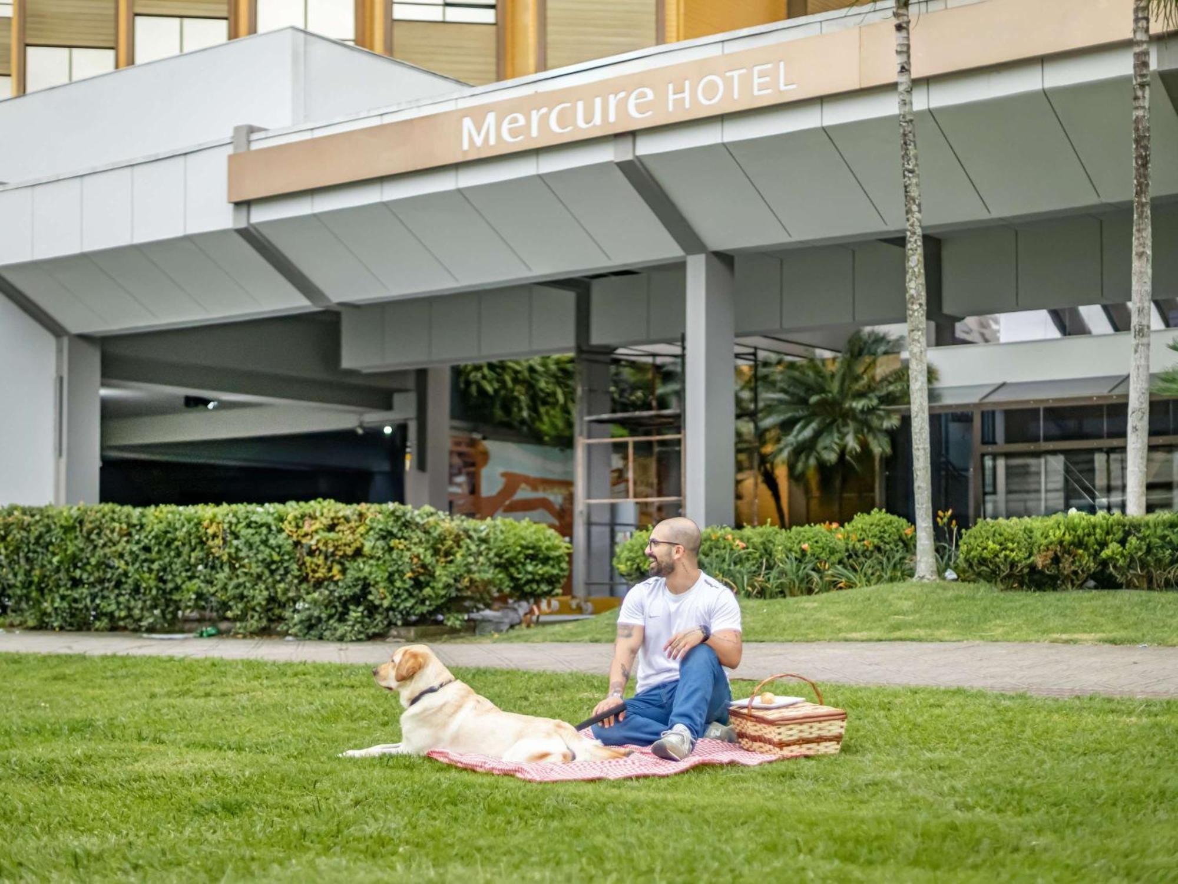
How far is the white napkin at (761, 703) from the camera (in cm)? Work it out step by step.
Endpoints: (732, 701), (800, 702)
Physical size ≈ 35.5 cm
Size in the image = √((800 − 732)² + (702 − 701)²) = 68 px
Focal length ≈ 1410 px
Distance = focal length × physical size ÷ size in the image = 1410 × 35.5 ÷ 68 = 736.1 cm
